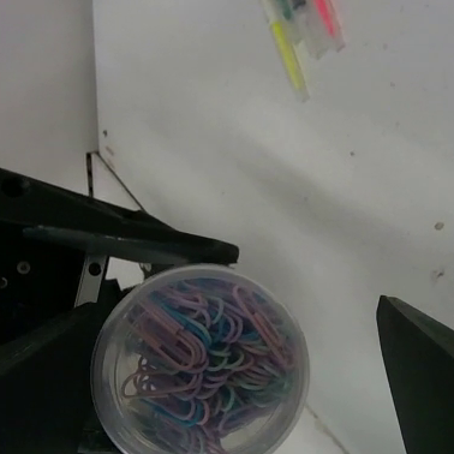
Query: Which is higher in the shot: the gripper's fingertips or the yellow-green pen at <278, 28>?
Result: The yellow-green pen at <278, 28>
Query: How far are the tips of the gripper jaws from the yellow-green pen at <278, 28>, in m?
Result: About 0.225 m
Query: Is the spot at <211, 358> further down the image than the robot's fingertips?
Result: Yes
